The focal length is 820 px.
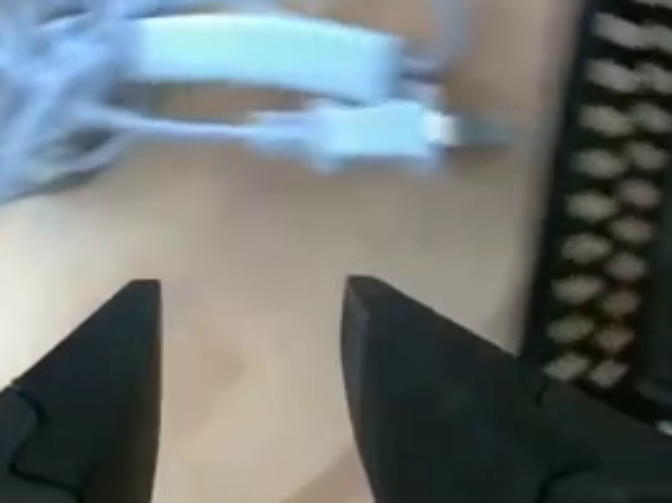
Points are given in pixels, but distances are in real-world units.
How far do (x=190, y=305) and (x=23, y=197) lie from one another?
0.228ft

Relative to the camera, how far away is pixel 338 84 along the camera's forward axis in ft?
0.54

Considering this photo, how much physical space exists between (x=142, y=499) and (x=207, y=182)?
14.0 cm

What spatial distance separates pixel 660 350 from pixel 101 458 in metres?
0.14

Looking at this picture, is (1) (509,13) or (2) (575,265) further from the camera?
(1) (509,13)

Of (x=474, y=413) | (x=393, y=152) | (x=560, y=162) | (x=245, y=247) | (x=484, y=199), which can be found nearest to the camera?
(x=474, y=413)

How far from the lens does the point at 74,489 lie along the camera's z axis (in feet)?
0.20

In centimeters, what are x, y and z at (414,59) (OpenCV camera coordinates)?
(1.7, -4.3, 18.6)

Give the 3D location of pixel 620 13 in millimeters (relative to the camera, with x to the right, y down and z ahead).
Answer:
(42, -36, 131)

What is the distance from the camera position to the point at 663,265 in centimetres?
17.4

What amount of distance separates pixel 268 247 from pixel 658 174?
0.305 feet

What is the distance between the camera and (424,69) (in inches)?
6.69

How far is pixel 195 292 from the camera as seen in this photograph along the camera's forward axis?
0.751 feet

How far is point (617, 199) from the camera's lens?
154 millimetres

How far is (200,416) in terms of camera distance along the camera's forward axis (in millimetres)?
236

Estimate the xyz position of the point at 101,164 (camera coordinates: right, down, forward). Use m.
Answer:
(-0.069, -0.025, 0.234)

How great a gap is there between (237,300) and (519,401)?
0.15m

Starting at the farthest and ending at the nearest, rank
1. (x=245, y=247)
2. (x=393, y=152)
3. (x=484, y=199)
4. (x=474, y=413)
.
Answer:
(x=245, y=247), (x=484, y=199), (x=393, y=152), (x=474, y=413)

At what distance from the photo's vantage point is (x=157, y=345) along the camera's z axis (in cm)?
9.6

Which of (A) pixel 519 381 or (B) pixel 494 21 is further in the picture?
(B) pixel 494 21

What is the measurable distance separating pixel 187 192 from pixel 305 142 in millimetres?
63

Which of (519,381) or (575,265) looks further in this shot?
(575,265)

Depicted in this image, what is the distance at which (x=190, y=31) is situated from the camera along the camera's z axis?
0.17 metres
